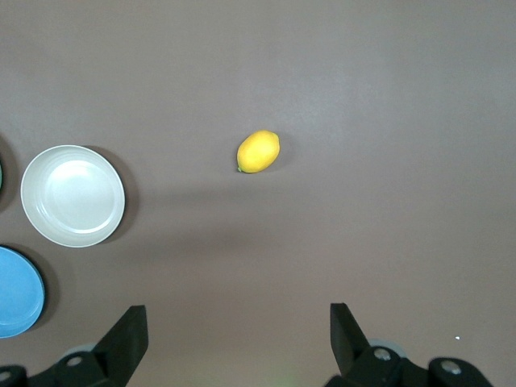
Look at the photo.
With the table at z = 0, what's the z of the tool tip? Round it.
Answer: The drop is 0.44 m.
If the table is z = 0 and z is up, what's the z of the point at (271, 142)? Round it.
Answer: Its height is 0.05 m.
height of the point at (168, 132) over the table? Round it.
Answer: It's 0.00 m up.
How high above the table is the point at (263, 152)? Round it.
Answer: It's 0.05 m up.
